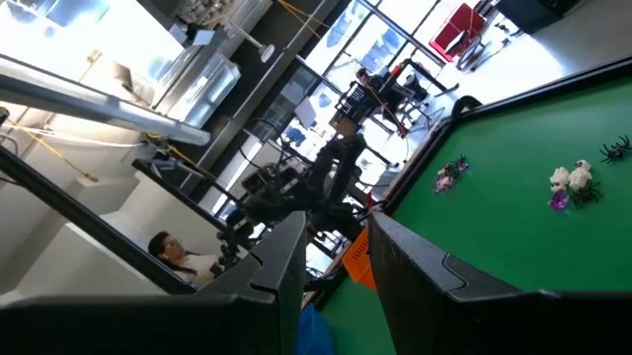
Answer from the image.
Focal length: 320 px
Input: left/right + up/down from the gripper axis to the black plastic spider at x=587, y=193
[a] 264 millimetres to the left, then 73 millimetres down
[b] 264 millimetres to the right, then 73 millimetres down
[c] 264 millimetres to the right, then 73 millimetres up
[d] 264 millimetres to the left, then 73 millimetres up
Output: [b] 264 millimetres to the right, then 73 millimetres down
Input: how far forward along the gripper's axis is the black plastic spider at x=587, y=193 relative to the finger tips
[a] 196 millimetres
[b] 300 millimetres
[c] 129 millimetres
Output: [a] 196 millimetres
